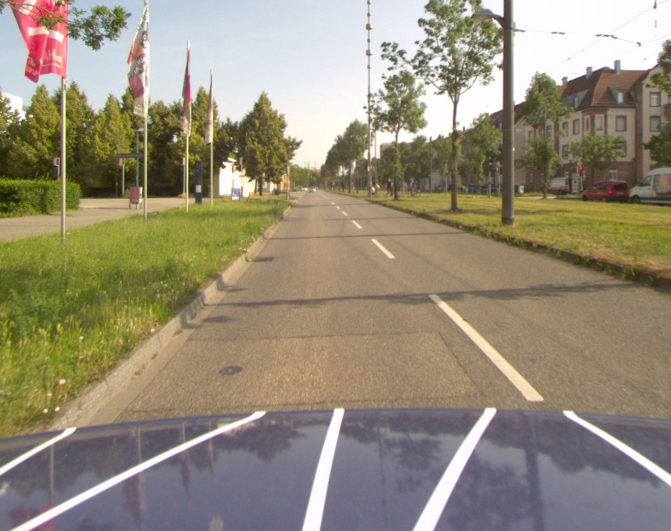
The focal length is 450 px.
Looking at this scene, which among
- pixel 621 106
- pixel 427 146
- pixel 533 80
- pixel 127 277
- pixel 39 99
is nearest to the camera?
pixel 127 277

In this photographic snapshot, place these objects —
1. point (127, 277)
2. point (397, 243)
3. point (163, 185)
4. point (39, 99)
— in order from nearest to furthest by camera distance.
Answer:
point (127, 277), point (397, 243), point (39, 99), point (163, 185)

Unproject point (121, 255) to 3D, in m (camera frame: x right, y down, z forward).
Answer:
(-4.39, -0.23, 9.31)

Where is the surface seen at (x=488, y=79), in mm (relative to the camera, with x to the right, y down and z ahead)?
(7104, -8515, 19461)

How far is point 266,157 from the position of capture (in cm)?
4522

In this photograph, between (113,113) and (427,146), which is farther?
(427,146)

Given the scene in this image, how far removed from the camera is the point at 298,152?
166 ft

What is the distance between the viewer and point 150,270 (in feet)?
25.6

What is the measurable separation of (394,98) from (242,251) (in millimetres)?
23012

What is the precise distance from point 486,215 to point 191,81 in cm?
1474

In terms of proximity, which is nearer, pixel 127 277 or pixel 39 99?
pixel 127 277

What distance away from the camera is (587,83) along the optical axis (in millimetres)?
64558

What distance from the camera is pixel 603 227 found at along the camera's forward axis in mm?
14580

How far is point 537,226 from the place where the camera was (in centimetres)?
1456

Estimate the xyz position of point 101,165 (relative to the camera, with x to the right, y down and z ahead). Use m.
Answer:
(-22.92, -9.79, 42.92)

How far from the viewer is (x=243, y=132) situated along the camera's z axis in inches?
1752

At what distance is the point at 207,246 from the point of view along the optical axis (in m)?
10.5

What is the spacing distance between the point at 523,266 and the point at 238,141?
3988cm

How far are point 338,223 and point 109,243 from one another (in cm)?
1054

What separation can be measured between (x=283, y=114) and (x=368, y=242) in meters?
40.0

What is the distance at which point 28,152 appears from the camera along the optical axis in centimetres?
4240

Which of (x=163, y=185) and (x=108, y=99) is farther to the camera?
(x=163, y=185)

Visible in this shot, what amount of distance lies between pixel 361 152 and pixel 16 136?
120ft
